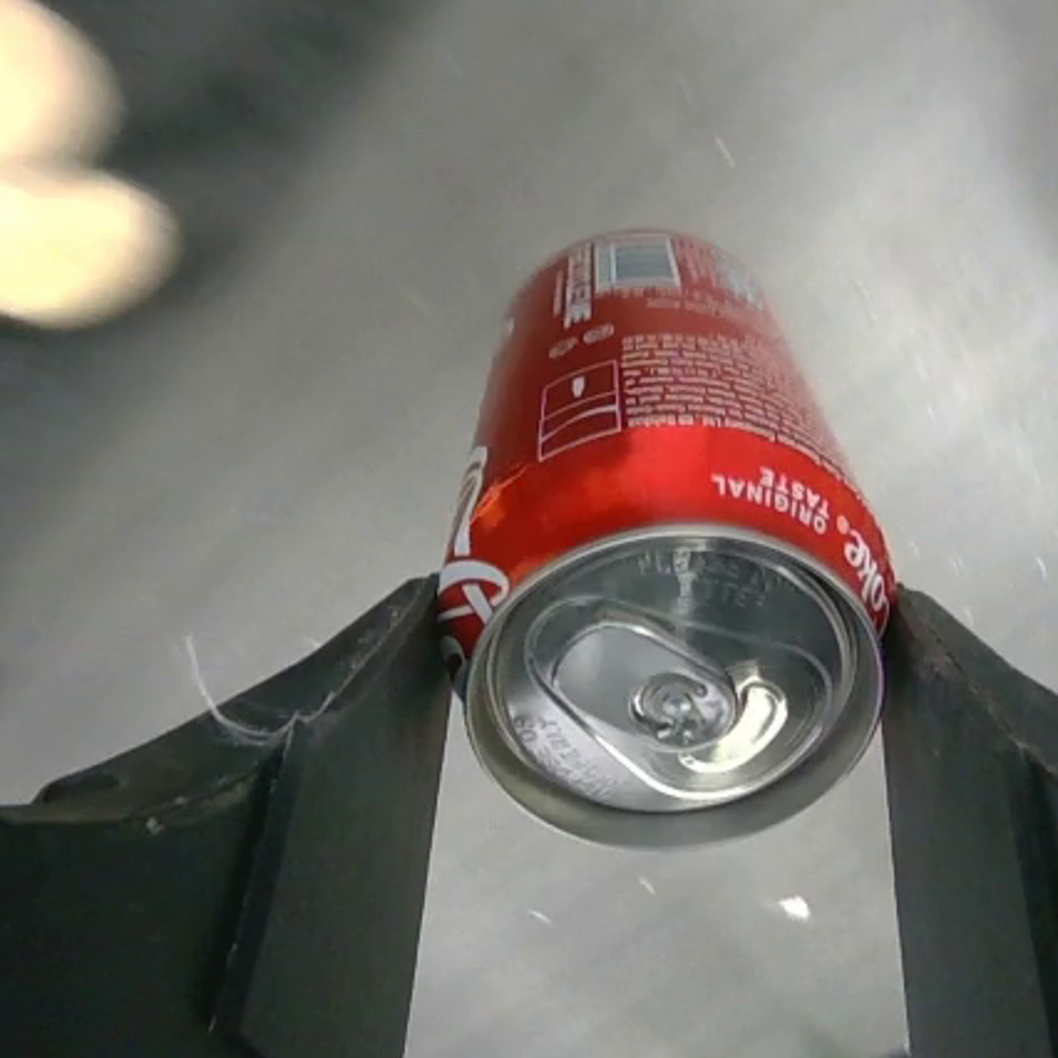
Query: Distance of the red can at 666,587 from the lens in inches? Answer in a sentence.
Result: The red can at 666,587 is at a depth of 4.7 inches.
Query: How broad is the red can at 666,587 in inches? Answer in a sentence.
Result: To fit around the red can at 666,587, the fingers should spread 2.2 inches.
